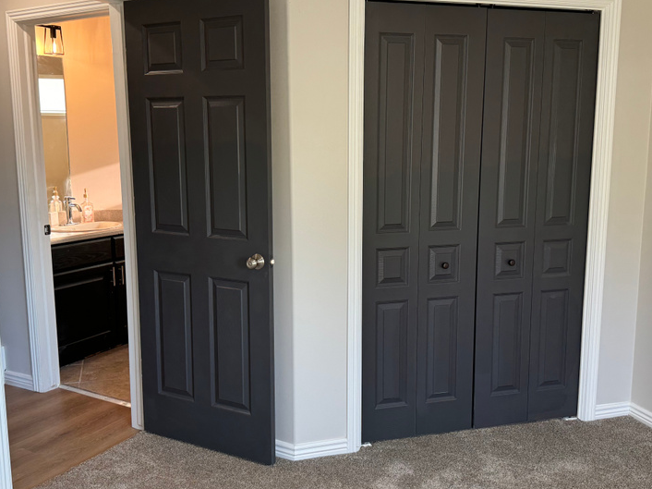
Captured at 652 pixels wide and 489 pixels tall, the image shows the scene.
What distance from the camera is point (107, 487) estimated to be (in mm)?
2613

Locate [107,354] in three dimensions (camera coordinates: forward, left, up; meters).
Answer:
(4.31, 1.52, -0.77)

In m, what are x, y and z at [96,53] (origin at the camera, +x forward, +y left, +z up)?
(4.64, 1.72, 1.43)

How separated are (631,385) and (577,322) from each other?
480 mm

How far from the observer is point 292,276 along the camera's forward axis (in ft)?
8.96

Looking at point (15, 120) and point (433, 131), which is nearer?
point (433, 131)

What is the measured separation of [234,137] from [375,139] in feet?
2.08

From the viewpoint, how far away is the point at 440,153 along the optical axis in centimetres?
287

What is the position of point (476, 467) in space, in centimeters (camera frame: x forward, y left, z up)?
(278, -67, -100)

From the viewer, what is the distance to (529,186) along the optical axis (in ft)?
9.85

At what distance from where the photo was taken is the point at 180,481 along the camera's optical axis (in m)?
2.66

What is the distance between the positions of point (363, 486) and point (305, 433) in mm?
373

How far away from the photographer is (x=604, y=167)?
305 centimetres

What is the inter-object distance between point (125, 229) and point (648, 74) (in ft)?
8.69

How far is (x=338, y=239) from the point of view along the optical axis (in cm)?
277

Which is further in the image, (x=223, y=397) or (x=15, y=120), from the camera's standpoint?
(x=15, y=120)

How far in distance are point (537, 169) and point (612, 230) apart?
20.8 inches

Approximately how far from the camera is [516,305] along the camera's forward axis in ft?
10.2

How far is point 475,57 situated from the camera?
2.83 meters

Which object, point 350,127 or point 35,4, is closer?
point 350,127

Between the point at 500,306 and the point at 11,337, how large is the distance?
2832 mm
